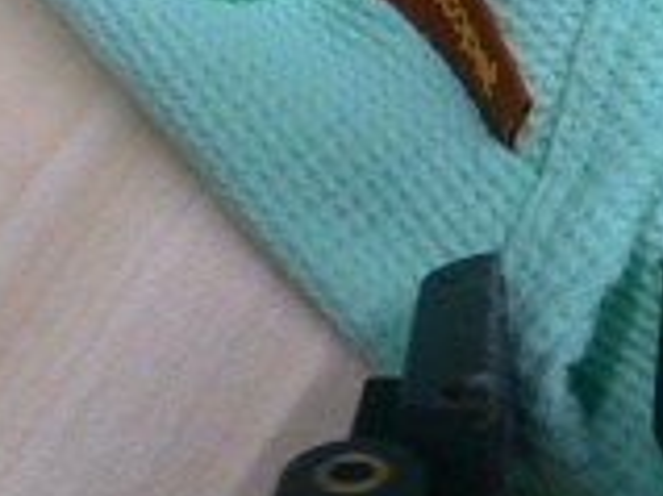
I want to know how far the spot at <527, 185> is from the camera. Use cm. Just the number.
10.2

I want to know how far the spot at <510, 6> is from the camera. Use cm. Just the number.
10.8

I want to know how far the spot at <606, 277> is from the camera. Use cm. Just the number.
9.3

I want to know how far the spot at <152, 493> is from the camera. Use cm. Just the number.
11.2

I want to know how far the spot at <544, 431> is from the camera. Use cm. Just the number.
8.8

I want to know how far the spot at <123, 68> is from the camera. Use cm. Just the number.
11.6

